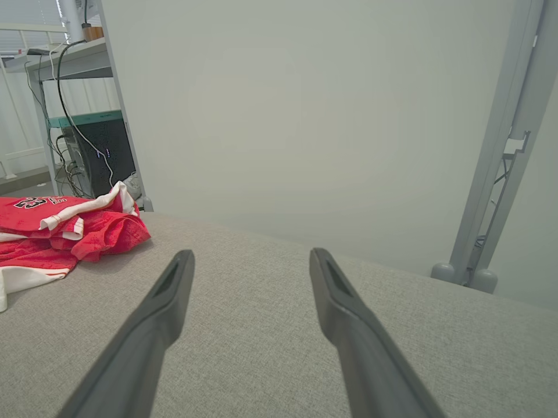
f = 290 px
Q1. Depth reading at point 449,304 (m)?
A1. 0.313

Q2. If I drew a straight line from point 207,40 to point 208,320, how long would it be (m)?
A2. 0.677

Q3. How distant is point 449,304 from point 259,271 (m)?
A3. 0.210

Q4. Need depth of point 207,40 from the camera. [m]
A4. 0.701

